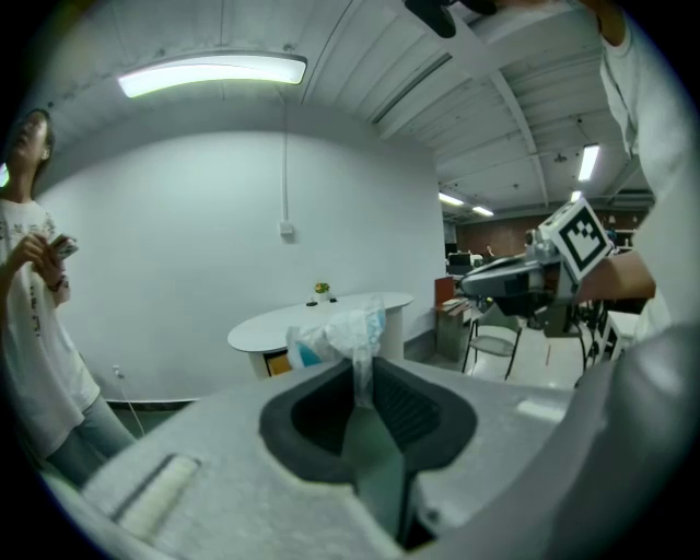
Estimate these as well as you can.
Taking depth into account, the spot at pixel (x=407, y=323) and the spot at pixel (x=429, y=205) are 5.1 feet apart.
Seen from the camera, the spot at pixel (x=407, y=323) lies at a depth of 6.1 feet.
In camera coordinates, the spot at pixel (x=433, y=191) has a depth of 6.7 feet.
